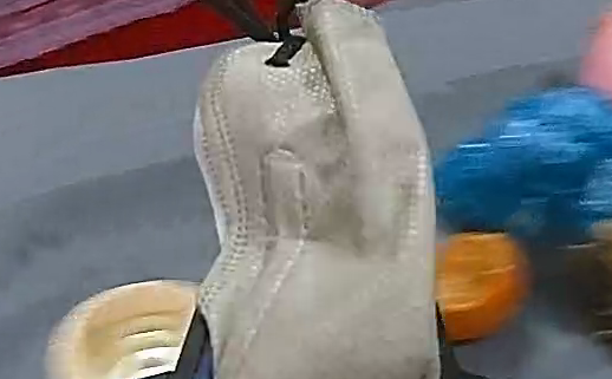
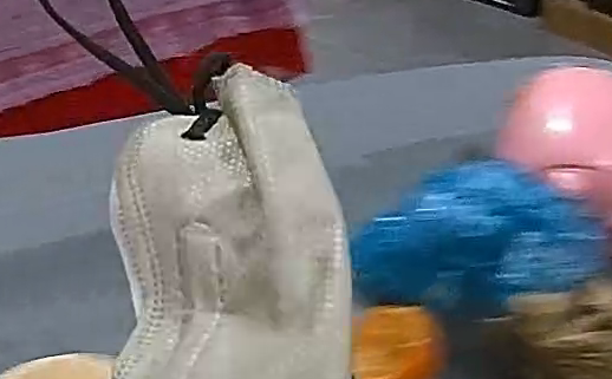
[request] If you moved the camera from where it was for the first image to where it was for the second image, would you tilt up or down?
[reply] Up.
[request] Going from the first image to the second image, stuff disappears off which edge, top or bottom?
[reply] Bottom.
